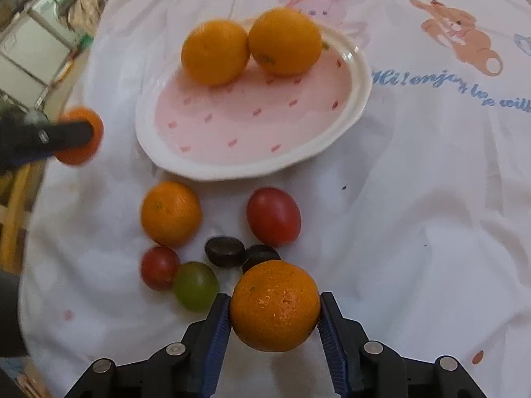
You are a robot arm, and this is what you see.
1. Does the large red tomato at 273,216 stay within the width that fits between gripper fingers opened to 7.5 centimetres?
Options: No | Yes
Yes
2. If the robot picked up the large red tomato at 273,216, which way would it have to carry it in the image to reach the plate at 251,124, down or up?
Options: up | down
up
